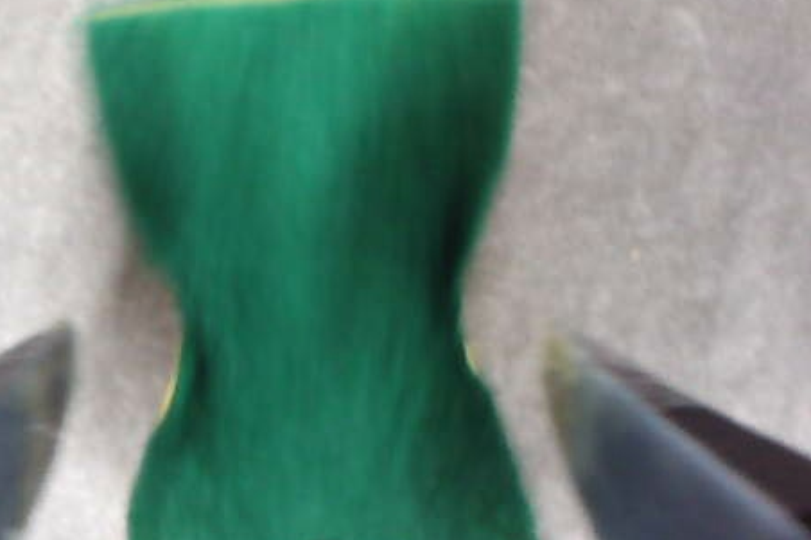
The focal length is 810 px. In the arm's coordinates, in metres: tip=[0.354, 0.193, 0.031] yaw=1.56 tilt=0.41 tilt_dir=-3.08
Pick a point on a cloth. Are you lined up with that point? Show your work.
Cloth: at (314, 330)
Where the gripper would land: (309, 342)
Gap right in the image: about 0.001 m
Gap up in the image: about 0.004 m
Image right, in the arm's axes = (cos(yaw), sin(yaw)) = (cos(1.56), sin(1.56)) = (0.011, 1.000)
Image up, in the arm's axes = (-sin(yaw), cos(yaw)) = (-1.000, 0.011)
Move = gap right * image right + gap up * image up = 0.001 * (0.011, 1.000) + 0.004 * (-1.000, 0.011) = (-0.004, 0.001) m
Target = tip + move = (0.354, 0.193) + (-0.004, 0.001) = (0.350, 0.194) m
Distance to move = sqrt((-0.004)^2 + 0.001^2) = 0.004 m
Lined up (within 0.02 m)? 0.004 < 0.02, so yes
